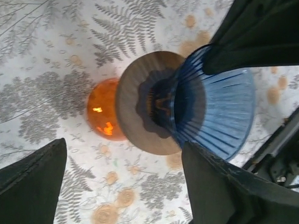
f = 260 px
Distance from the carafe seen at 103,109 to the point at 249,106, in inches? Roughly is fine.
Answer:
7
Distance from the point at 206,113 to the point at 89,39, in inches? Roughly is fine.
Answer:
8
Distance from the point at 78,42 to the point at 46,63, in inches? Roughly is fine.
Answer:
2
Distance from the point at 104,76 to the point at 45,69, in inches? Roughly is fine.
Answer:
3
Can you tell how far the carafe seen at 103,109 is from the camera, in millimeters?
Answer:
346
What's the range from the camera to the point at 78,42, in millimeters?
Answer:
354
